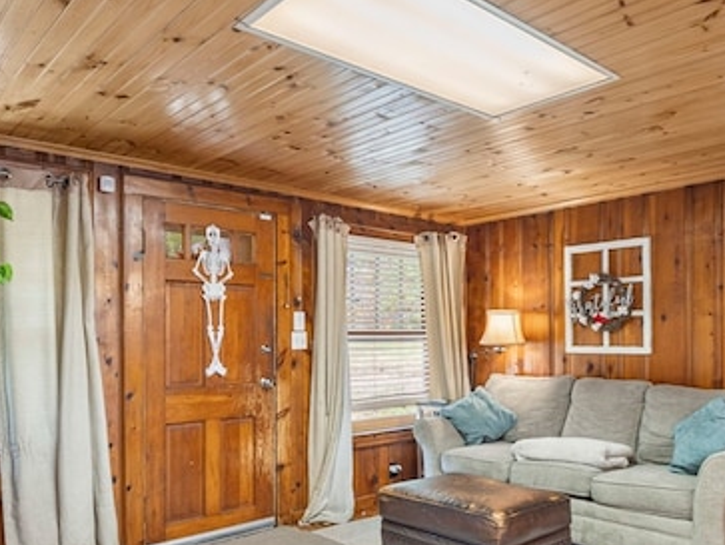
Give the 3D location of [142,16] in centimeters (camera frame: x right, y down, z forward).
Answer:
(-70, -82, 232)

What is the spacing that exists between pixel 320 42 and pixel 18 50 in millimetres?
1113

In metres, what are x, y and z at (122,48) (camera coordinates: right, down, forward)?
(-0.85, -0.80, 2.59)

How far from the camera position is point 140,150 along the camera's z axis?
3.95 metres

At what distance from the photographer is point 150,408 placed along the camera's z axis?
158 inches

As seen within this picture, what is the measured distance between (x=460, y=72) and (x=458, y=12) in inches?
18.9

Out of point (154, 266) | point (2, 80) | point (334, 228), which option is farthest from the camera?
point (334, 228)

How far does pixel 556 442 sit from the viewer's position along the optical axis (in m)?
3.93

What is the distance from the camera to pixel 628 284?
15.3 ft

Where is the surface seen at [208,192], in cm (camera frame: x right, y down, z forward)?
(-97, -49, 443)

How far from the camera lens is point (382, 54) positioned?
256 cm

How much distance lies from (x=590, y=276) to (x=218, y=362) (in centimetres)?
283

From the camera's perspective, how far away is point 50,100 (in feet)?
10.4

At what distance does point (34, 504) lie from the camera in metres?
3.46

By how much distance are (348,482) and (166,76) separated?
2.99 m

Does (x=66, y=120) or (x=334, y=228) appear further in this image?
(x=334, y=228)

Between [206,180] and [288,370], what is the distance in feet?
4.50

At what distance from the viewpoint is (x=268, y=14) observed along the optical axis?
7.48 feet

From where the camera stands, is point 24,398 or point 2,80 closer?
point 2,80

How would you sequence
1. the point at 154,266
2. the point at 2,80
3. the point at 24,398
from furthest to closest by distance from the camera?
the point at 154,266 > the point at 24,398 > the point at 2,80

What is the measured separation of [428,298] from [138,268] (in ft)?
7.69

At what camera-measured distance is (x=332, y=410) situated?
15.4 feet

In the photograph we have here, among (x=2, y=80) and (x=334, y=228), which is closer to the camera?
(x=2, y=80)
